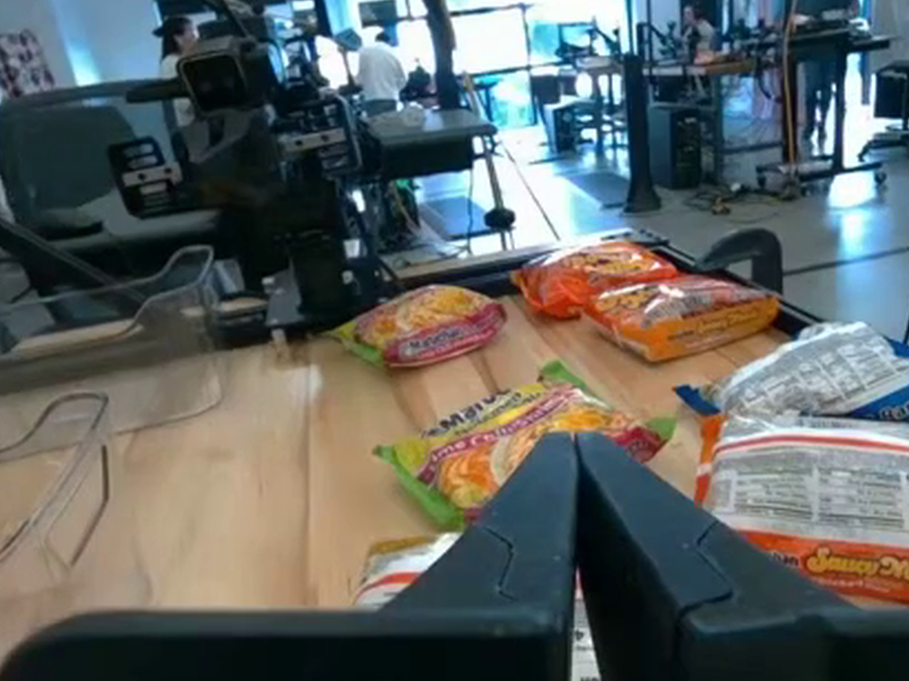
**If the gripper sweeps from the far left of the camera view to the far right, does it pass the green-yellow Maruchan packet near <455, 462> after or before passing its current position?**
before

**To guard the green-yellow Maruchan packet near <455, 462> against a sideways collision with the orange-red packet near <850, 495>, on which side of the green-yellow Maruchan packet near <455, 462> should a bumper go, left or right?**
right

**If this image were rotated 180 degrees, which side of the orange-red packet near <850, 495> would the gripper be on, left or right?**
right

